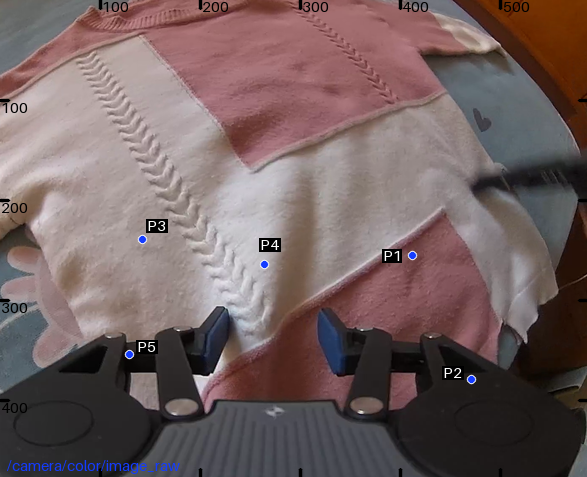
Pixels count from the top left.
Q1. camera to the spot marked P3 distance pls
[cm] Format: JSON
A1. {"estimate_cm": 17.5}

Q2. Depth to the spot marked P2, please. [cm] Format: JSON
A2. {"estimate_cm": 6.3}

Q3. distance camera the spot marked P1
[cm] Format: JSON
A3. {"estimate_cm": 22.6}

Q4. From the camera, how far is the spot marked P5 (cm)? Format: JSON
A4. {"estimate_cm": 8.4}

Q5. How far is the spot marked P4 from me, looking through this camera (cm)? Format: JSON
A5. {"estimate_cm": 19.1}

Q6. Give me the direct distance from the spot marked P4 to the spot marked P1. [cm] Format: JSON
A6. {"estimate_cm": 11.4}

